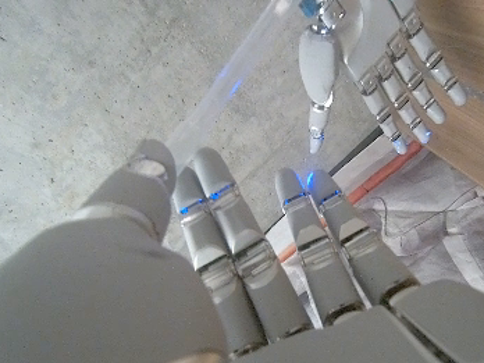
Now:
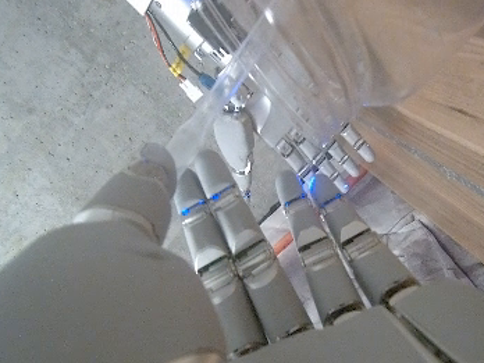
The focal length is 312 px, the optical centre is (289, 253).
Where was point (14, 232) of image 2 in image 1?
[67, 189]
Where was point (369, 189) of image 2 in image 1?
[424, 165]
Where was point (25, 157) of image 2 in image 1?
[83, 112]
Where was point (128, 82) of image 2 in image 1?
[186, 40]
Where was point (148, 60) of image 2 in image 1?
[207, 17]
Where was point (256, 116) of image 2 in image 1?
[344, 42]
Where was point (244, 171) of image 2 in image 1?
[323, 106]
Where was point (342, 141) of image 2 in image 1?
[431, 80]
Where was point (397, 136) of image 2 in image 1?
[481, 89]
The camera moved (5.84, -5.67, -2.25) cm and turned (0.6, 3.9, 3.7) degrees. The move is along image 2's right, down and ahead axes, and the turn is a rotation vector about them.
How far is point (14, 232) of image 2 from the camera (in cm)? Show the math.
In image 1: (67, 189)
Lens distortion: small, but non-square pixels can throw off triangulation
Depth by eye ≈ 76.4 cm
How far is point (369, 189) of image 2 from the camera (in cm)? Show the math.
In image 1: (424, 165)
Lens distortion: small, but non-square pixels can throw off triangulation
Depth by eye ≈ 80.9 cm
